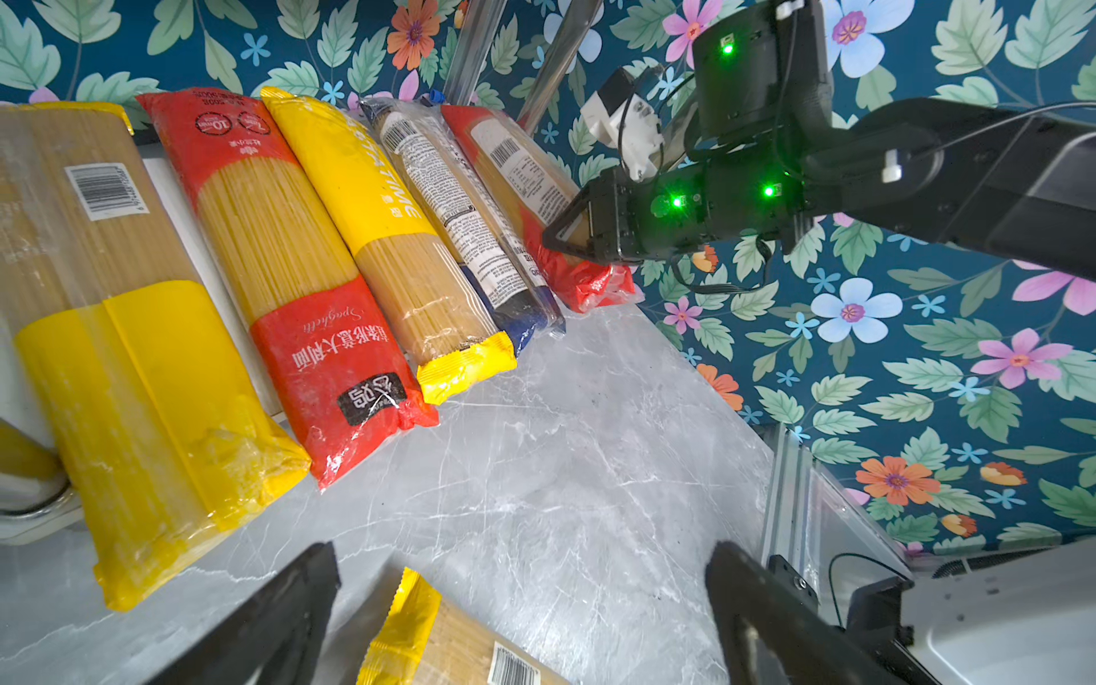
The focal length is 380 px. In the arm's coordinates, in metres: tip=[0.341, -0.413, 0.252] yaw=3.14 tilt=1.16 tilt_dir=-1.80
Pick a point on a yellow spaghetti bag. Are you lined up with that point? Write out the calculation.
Yellow spaghetti bag: pixel (451, 338)
Spot straight below the gripper: (373, 616)
Error right in the image: about 0.002 m
Error up in the image: about 0.151 m
Image right, in the arm's axes = (cos(yaw), sin(yaw)) = (cos(3.14), sin(3.14)) = (-1.000, 0.002)
Image up, in the arm's axes = (-sin(yaw), cos(yaw)) = (-0.002, -1.000)
Move = error right * image right + error up * image up = 0.002 * (-1.000, 0.002) + 0.151 * (-0.002, -1.000) = (-0.002, -0.151) m
Goal = tip + move = (0.341, -0.413) + (-0.002, -0.151) = (0.339, -0.564) m
Distance to move = sqrt((-0.002)^2 + (-0.151)^2) = 0.151 m
Lined up (within 0.02 m)? 0.151 >= 0.02, so no
